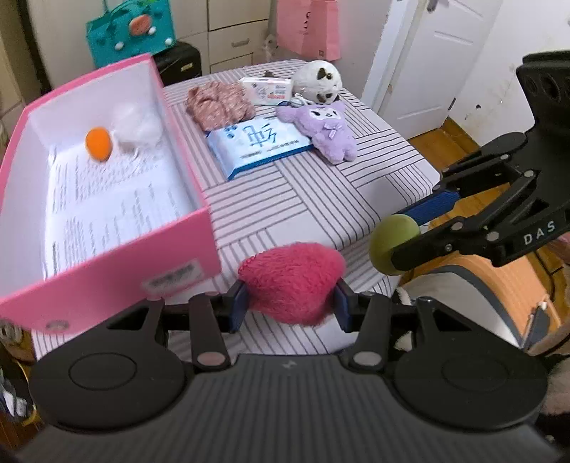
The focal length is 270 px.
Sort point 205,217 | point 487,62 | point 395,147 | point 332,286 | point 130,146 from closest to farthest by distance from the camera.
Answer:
point 332,286 < point 205,217 < point 130,146 < point 395,147 < point 487,62

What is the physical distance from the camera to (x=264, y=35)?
113.0cm

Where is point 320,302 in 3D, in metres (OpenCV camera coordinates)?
(0.017, 0.042, 0.132)

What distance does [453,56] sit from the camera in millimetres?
957

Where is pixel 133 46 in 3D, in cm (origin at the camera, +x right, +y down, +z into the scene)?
(-50.4, -57.0, 62.2)

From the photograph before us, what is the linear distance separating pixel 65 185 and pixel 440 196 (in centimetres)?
42.9

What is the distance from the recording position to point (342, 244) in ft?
0.917

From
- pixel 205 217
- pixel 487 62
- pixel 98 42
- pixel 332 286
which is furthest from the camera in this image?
pixel 487 62

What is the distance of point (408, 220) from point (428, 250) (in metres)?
0.031

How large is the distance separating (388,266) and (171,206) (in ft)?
0.740

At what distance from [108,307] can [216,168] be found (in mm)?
204

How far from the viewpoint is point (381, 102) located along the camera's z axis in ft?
3.344

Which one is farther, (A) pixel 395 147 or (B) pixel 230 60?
(B) pixel 230 60

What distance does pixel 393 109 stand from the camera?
42.26 inches

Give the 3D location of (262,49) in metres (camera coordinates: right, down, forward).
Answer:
(-0.127, -0.865, 1.145)

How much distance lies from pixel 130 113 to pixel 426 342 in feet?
1.209

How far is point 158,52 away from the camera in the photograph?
0.715 meters

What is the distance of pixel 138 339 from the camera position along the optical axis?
61mm

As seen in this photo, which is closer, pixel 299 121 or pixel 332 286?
pixel 332 286

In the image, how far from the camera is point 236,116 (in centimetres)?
34.2

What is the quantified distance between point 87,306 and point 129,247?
0.086 meters

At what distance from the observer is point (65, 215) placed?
0.806 feet

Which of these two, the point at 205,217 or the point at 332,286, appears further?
the point at 205,217
